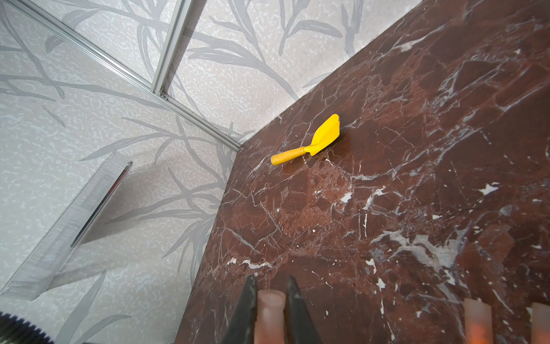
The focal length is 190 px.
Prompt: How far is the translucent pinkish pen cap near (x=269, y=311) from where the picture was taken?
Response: roughly 9.0 cm

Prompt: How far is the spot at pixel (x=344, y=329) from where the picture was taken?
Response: roughly 23.7 cm

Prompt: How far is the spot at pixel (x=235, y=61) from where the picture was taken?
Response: roughly 61.7 cm

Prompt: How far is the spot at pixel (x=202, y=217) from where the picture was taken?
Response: roughly 77.5 cm

